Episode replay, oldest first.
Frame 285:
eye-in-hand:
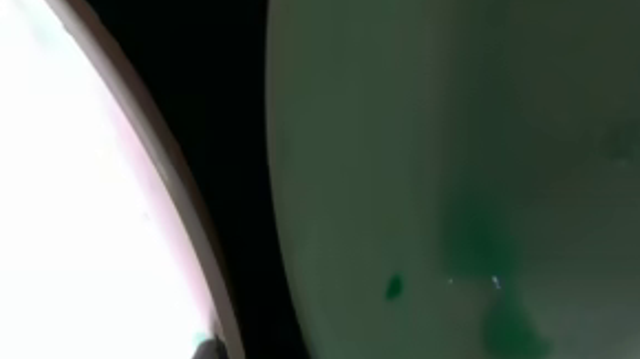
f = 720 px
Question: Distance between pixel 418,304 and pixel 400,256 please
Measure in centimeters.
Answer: 0.7 cm

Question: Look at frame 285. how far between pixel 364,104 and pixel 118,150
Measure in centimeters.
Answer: 3.4 cm

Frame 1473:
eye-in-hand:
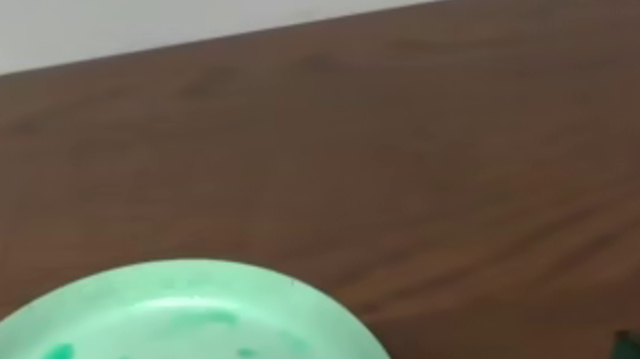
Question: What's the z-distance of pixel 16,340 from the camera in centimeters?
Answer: 30.9 cm

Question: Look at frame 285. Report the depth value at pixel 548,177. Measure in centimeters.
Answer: 9.0 cm

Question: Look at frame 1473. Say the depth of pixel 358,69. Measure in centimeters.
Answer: 55.0 cm

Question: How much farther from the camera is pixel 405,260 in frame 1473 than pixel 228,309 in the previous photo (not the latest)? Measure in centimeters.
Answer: 27.7 cm

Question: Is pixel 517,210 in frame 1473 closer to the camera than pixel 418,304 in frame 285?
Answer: No

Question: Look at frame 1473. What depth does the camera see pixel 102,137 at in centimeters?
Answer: 50.1 cm

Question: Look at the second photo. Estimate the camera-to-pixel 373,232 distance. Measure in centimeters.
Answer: 38.9 cm

